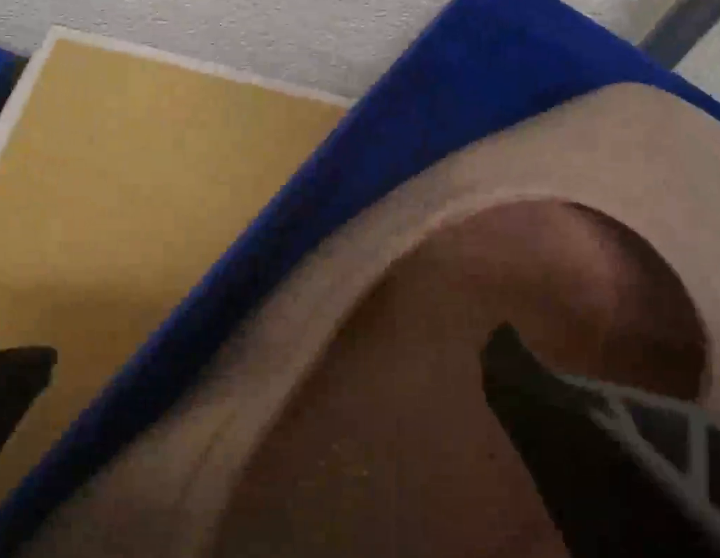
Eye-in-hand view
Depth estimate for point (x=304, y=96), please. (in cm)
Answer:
~19.9 centimetres
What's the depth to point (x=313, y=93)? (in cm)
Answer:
~20.1 centimetres
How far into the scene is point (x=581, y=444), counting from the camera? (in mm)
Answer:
~92 millimetres
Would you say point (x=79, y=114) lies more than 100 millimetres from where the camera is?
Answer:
yes
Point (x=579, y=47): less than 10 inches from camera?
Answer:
yes
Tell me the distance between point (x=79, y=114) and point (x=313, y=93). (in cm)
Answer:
~7.1 centimetres
